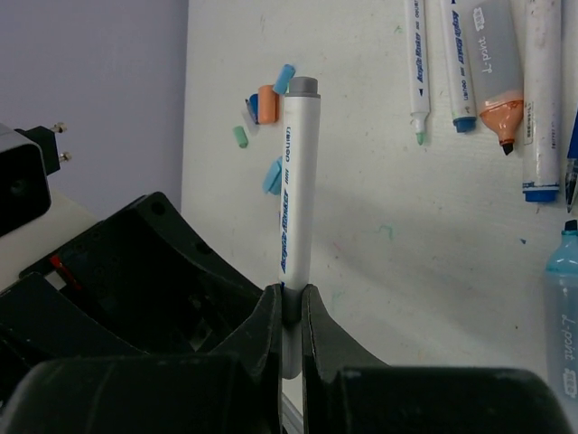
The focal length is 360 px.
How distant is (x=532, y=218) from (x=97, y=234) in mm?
224

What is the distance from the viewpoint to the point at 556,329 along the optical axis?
0.171m

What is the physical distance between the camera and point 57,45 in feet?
1.893

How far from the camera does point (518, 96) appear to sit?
18.0cm

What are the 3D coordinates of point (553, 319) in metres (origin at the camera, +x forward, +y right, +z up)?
(0.173, 0.127, -0.048)

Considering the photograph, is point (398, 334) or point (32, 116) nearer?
point (398, 334)

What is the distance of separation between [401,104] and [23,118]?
24.55 inches

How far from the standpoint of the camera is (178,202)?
0.763 metres

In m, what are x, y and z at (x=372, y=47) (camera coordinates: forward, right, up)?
(0.276, 0.060, 0.137)

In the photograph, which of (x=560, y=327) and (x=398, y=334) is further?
(x=398, y=334)

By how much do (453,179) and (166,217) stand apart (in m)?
0.174

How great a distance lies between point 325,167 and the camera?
330 mm

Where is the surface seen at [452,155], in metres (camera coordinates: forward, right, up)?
(0.224, 0.099, 0.043)

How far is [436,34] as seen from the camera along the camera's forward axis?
22.9cm

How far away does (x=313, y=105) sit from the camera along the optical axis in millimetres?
116

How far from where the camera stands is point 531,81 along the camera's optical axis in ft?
0.567

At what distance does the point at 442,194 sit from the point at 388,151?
0.187 ft

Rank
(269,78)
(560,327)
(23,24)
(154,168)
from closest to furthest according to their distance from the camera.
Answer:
(560,327), (269,78), (23,24), (154,168)

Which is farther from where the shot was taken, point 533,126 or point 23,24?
point 23,24

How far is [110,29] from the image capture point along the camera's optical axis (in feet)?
2.003

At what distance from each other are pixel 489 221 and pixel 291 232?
5.34 inches

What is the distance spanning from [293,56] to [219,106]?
0.205 metres

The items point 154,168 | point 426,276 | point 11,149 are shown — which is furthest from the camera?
point 154,168
